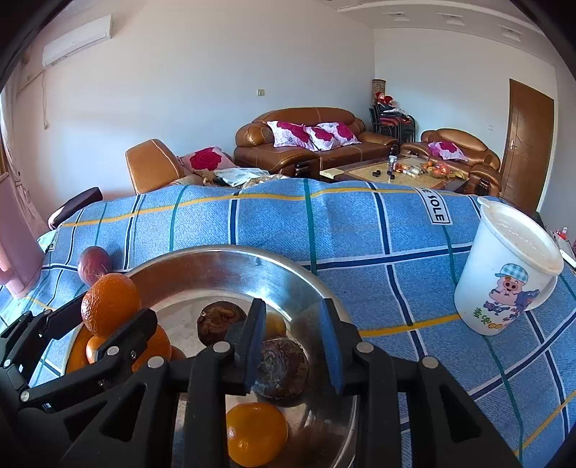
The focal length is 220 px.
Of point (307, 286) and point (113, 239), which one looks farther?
point (113, 239)

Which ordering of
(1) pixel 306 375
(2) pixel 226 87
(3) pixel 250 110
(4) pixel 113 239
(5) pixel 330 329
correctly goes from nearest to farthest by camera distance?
(5) pixel 330 329 → (1) pixel 306 375 → (4) pixel 113 239 → (2) pixel 226 87 → (3) pixel 250 110

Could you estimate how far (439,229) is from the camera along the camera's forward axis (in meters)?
0.208

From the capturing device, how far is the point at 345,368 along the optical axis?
69mm

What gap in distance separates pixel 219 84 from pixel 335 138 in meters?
1.506

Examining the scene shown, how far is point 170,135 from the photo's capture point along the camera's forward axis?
184.8 cm

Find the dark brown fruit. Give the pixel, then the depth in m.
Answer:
(283,367), 0.116 m

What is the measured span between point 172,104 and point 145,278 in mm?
2388

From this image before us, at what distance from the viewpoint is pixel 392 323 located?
166mm

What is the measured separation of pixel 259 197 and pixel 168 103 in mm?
2350

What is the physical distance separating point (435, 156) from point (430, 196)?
296.7cm

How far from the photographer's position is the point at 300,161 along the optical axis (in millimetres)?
1895

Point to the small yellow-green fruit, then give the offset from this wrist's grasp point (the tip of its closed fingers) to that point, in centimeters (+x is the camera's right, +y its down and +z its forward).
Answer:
[275,326], offset (-1.1, 2.0, 2.2)

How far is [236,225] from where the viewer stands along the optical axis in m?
0.220

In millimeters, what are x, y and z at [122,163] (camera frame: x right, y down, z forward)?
(-1699, -859, 1647)

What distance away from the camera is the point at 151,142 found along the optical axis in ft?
3.548

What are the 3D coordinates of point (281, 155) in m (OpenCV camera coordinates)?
(-0.077, -0.818, 1.847)

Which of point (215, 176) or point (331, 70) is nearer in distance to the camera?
point (215, 176)

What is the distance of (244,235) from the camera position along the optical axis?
21.9 cm
